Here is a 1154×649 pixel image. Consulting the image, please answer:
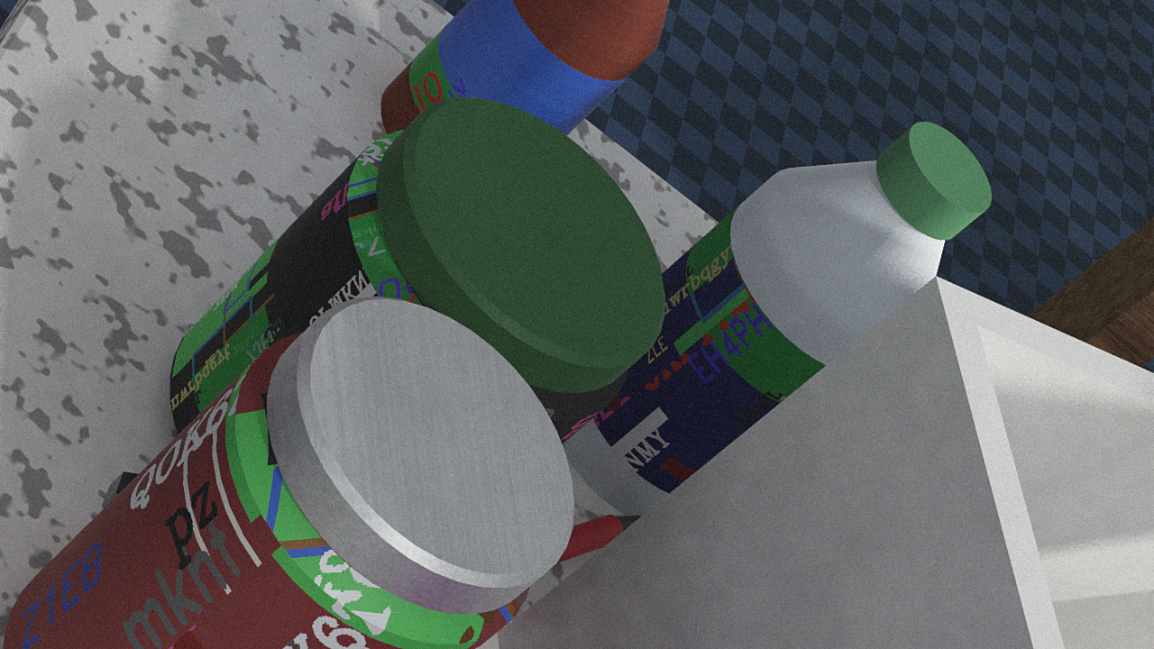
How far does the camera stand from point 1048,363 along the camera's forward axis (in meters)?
0.677

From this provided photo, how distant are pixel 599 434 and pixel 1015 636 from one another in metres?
0.228

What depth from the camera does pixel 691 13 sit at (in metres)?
2.905

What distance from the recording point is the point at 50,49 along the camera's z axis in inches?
30.68

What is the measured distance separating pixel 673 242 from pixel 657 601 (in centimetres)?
23.3

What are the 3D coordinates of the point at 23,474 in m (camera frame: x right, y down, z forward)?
(-0.132, 0.036, 0.684)

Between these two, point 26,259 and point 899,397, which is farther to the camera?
point 26,259

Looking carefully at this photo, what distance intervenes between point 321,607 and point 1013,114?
273.1cm

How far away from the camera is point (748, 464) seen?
69.6 cm

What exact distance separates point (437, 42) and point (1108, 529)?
24.9 centimetres

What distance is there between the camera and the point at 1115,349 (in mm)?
2646

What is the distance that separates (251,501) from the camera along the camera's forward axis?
1.898 feet

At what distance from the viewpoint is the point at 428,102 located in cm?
84.3

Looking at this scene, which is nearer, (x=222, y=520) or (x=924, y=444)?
(x=222, y=520)

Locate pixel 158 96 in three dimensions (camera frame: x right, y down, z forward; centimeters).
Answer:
(-11.7, -6.3, 79.7)

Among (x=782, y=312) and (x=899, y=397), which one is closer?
(x=899, y=397)

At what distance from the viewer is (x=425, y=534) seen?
1.882ft
